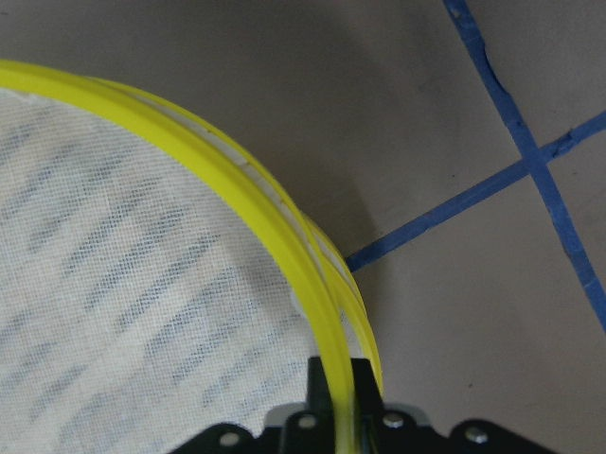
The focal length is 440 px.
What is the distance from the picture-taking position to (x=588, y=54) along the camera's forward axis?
0.773ft

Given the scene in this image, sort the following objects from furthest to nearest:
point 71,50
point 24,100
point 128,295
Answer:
1. point 71,50
2. point 128,295
3. point 24,100

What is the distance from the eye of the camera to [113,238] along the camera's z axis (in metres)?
0.153

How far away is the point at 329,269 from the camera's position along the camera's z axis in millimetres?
160

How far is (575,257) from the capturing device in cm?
26.0

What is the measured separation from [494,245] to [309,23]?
0.535 ft

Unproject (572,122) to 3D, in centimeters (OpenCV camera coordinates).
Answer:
(14.8, -5.8, 24.3)

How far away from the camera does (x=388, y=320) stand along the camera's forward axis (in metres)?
0.268

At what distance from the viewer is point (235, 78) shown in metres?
0.238

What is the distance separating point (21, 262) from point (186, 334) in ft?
0.207

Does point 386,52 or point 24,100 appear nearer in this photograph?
point 24,100

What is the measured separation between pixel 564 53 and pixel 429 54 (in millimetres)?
73

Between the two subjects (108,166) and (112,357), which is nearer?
(108,166)

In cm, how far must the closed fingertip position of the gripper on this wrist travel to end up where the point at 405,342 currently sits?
12.3

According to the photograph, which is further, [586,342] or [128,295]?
[586,342]

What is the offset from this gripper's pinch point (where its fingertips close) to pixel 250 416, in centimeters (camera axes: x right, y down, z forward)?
(-3.3, 1.6, 1.2)

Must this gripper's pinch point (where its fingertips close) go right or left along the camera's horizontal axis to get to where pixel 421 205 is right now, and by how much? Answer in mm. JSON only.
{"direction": "right", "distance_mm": 55}

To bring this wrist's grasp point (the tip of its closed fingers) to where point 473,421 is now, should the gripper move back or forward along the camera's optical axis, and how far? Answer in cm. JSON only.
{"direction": "back", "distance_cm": 5.2}

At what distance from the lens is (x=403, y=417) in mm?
114

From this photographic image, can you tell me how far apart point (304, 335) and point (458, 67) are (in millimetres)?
170

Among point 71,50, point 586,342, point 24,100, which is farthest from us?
point 586,342

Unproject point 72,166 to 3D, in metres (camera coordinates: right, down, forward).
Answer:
(-0.077, -0.020, 0.146)

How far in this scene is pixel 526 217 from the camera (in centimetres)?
25.5

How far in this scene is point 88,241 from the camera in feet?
0.504

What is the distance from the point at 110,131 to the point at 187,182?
2.9 cm

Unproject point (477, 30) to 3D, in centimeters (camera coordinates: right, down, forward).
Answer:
(9.2, -10.4, 23.3)

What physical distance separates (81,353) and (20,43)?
0.176m
